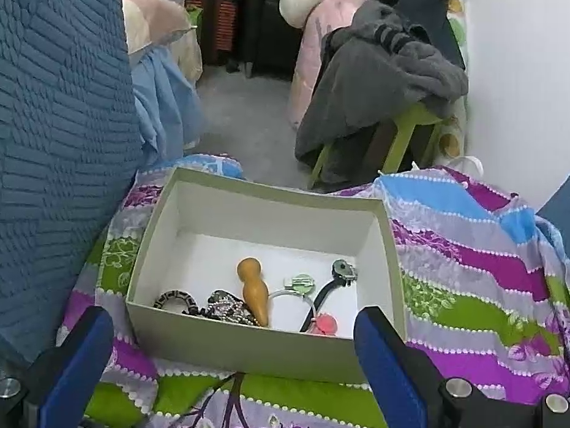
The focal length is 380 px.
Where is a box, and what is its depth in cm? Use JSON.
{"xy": [208, 221], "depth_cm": 47.2}
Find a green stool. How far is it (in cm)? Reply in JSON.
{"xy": [416, 116], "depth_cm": 85.1}
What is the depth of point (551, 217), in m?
0.523
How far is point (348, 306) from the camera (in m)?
0.431
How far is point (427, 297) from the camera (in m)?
0.456
